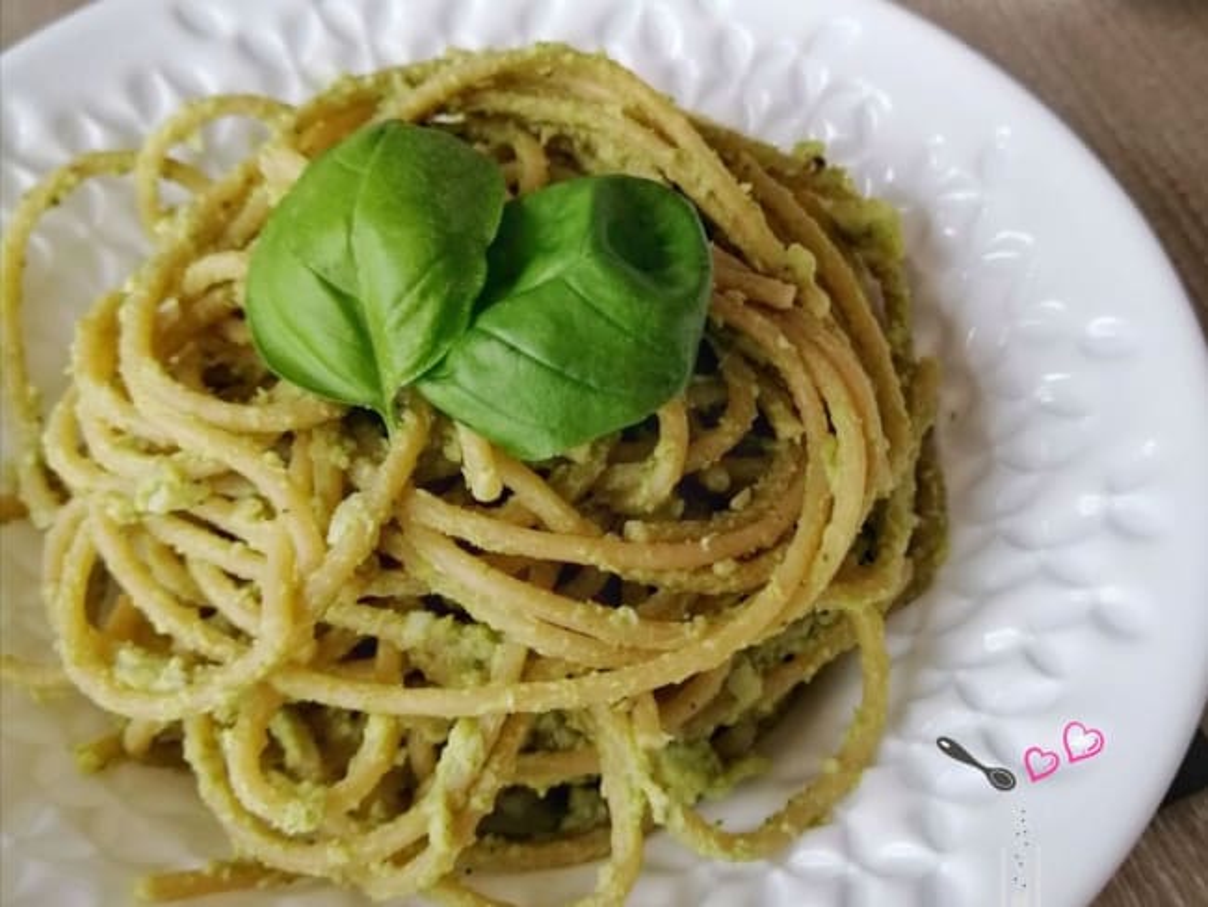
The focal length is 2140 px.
[INFO] the basil sprig at (478, 290) to the basil leaf at (374, 262) straight line: 0.4 inches
[INFO] distance from pixel (4, 337) to pixel (406, 173): 3.1 inches
[INFO] the basil sprig at (478, 290) observed depth: 8.9 inches
